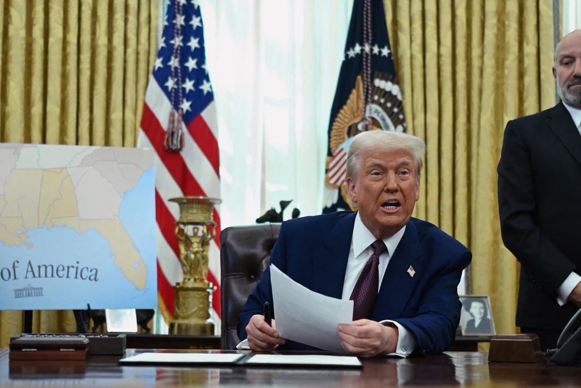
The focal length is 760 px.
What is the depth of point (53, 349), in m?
1.69
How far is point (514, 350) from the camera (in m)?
1.78
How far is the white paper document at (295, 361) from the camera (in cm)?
156.9
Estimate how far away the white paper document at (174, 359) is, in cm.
157.5
